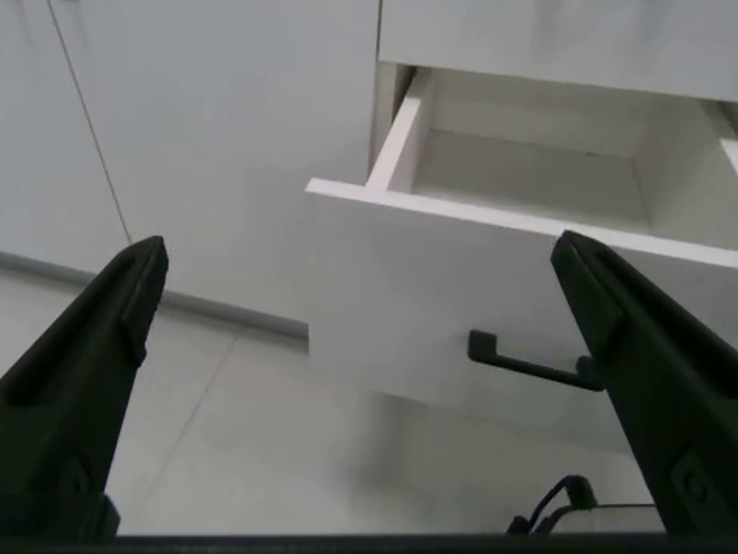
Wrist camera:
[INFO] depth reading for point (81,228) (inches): 30.7
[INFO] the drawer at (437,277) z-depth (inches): 14.4
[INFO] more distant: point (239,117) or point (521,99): point (521,99)
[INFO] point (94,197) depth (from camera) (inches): 28.8
